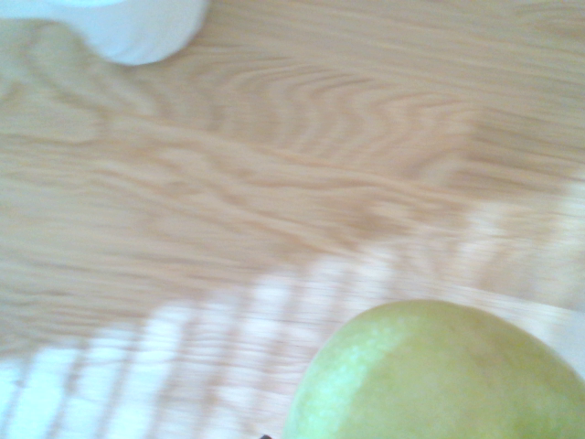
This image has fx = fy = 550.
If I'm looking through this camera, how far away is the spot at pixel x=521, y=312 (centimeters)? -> About 30.8 centimeters
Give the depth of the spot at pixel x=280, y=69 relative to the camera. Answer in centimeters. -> About 31.8 centimeters
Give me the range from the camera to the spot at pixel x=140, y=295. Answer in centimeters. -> About 30.7 centimeters
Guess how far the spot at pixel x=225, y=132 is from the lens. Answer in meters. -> About 0.315 meters
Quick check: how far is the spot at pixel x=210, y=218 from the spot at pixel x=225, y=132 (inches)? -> About 2.0 inches
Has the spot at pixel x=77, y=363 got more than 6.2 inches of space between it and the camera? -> Yes
